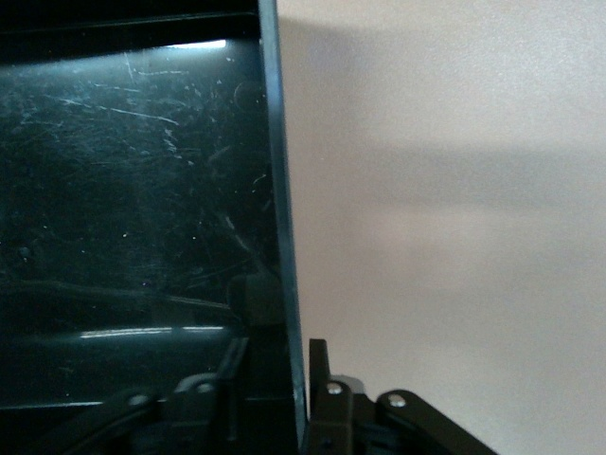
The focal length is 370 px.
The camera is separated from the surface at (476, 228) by 19.8cm.
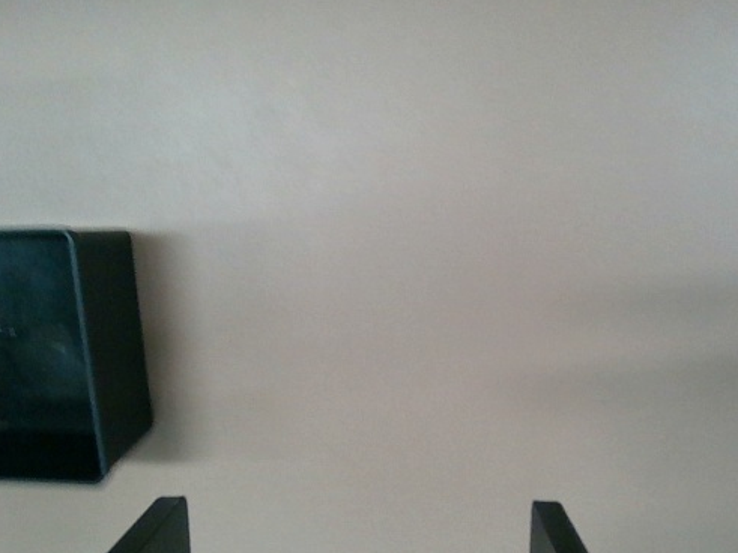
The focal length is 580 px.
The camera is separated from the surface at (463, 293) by 55.6cm.
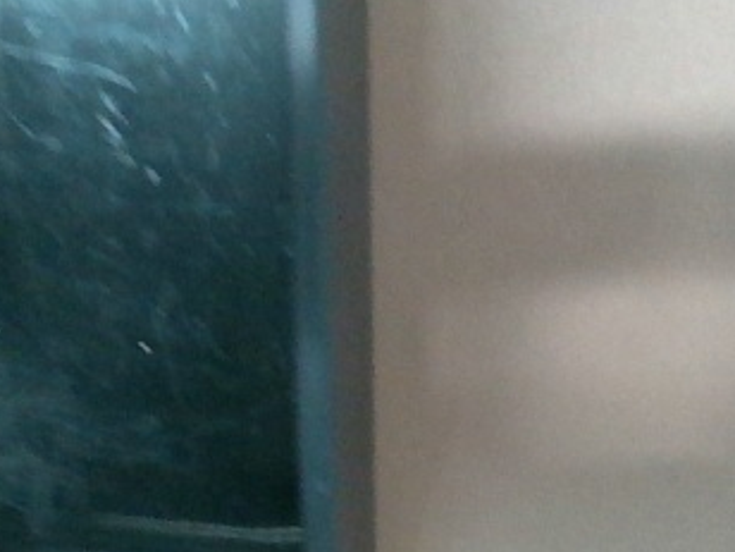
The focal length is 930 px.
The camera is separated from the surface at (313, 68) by 10.0cm.
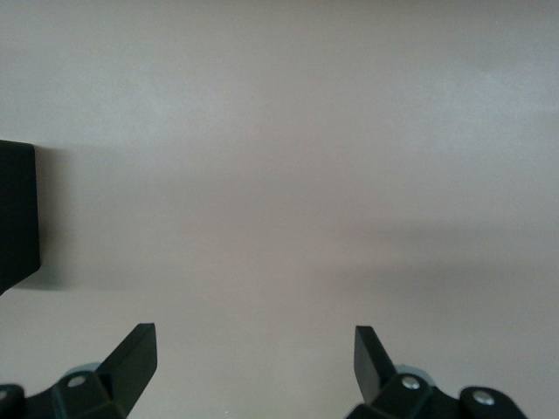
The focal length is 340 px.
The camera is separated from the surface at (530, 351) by 60.9cm.
